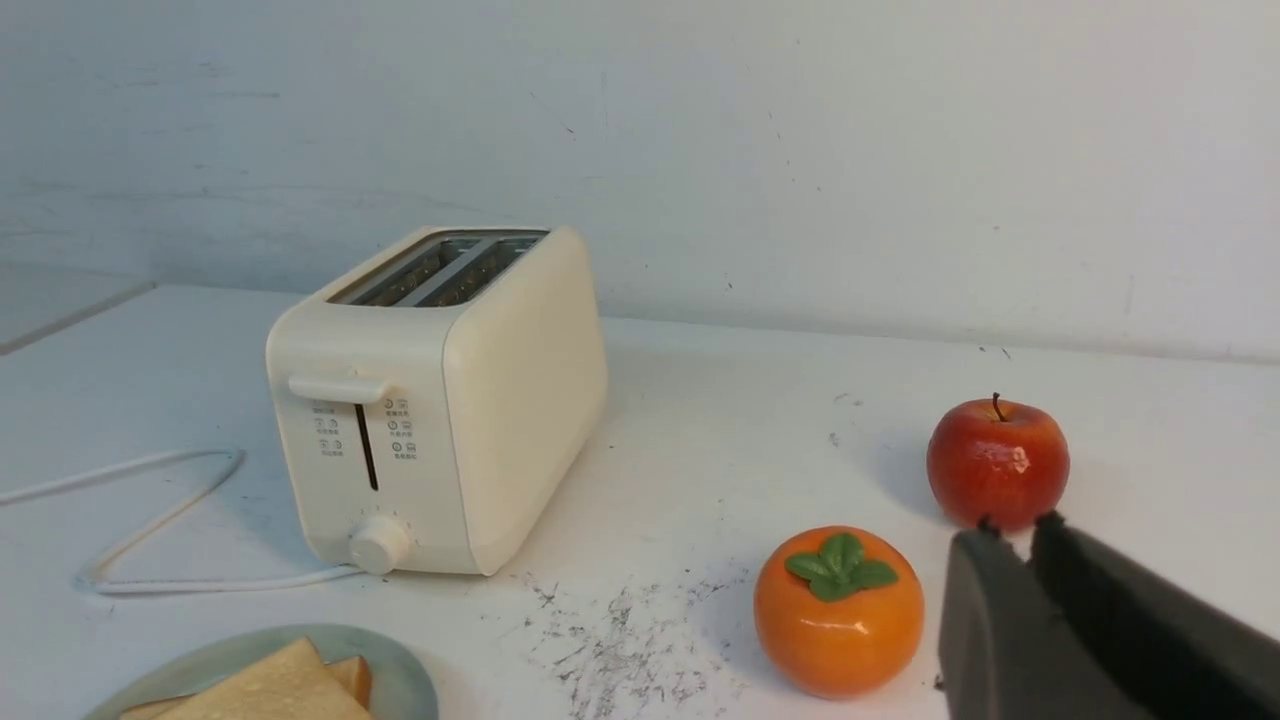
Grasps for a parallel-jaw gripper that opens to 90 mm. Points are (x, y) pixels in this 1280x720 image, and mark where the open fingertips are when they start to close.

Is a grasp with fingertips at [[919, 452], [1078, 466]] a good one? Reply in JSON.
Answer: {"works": true}

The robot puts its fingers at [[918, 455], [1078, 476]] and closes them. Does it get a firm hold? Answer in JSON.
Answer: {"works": true}

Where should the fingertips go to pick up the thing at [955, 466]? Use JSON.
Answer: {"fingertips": [[917, 458], [1079, 473]]}

